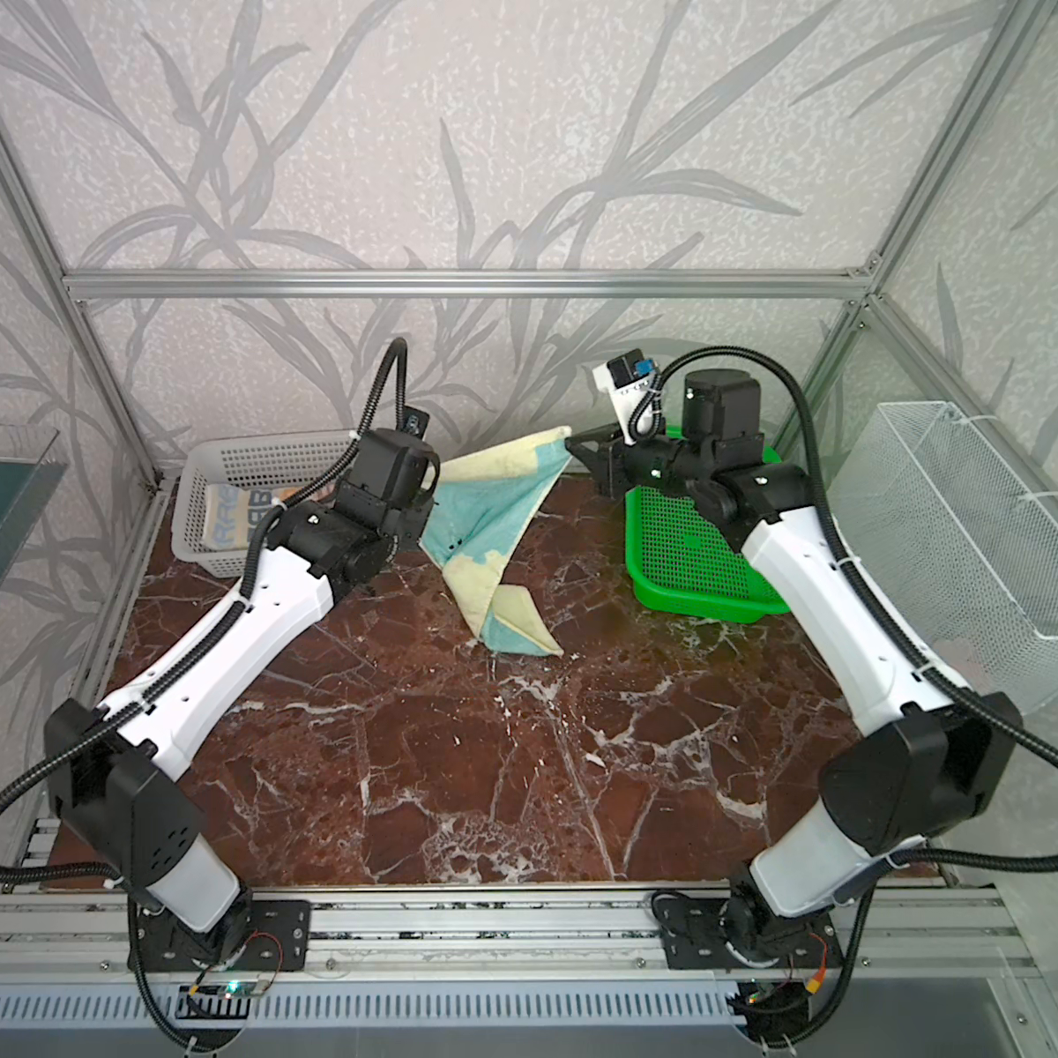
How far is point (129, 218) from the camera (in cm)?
91.0
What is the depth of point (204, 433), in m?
1.209
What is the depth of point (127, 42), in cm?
75.4
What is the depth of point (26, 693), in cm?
91.0
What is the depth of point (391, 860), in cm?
81.1
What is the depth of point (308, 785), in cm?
86.8
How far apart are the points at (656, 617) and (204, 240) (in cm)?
89.1
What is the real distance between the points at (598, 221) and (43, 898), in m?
1.150
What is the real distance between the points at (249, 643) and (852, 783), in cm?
45.5
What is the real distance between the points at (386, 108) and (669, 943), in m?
1.057
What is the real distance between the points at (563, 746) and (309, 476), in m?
0.644
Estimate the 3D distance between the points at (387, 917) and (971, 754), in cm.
61.8
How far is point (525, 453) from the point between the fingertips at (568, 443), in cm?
5.4
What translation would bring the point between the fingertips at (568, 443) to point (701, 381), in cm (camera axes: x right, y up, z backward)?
8.5, 3.2, 18.5
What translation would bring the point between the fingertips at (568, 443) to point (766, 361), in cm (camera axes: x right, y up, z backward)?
16.1, 5.9, 15.4
